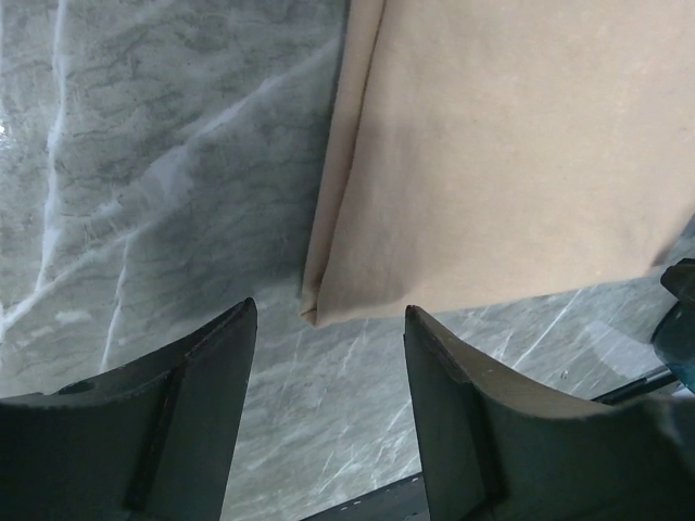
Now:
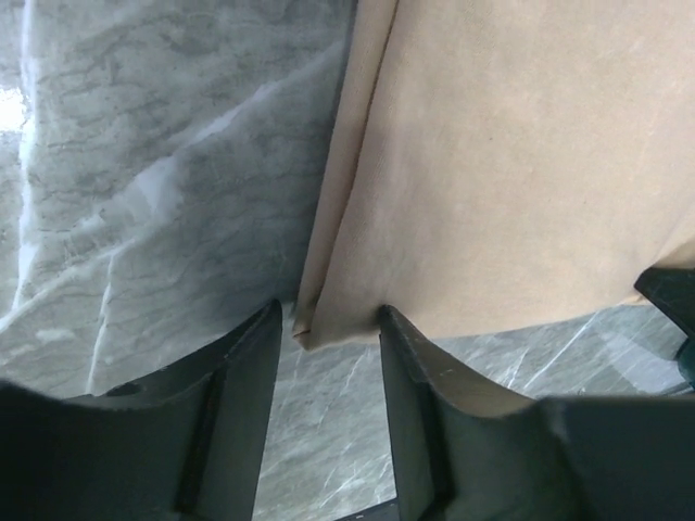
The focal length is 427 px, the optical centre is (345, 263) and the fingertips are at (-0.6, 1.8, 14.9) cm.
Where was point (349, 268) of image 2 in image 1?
[350, 246]
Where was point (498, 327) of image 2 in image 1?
[492, 300]
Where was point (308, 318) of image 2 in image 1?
[314, 296]
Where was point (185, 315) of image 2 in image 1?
[193, 297]
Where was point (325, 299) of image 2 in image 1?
[329, 277]
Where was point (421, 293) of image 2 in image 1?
[419, 269]
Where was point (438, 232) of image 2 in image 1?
[430, 210]
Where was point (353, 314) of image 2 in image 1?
[356, 290]
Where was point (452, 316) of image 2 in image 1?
[448, 291]
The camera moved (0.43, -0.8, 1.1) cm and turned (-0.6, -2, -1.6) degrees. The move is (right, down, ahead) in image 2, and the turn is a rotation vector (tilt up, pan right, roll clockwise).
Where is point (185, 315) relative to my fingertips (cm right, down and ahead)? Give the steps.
Same point in image 1: (193, 297)
Lens distortion: small
Corrected for the turn = (193, 297) rotated by (0.6, 2, 1.6) degrees = (209, 288)
Parallax in y = 288 - 315 = -27 px
Pixels from centre = 288 - 263 = 25 px
Depth = (focal length · move down - pixels from centre · move ahead) / parallax = (427 · (-0.8) - 25 · 1.1) / (-27) = (-341.6 - 27.5) / (-27) = -369.1 / (-27) = 13.7 cm
Right of the camera = (x - centre x) · depth / focal length = (185 - 345) · 13.7 / 427 = -5.1 cm
Down from the camera = (y - centre y) · depth / focal length = (315 - 263) · 13.7 / 427 = 1.7 cm
From the fingertips = (right, down, depth) - fingertips = (-5.1, 1.7, 13.7) - (-0.6, 1.8, 14.9) = (-4.5, -0.1, -1.2) cm
If I closed now, would that point be between the fingertips? maybe
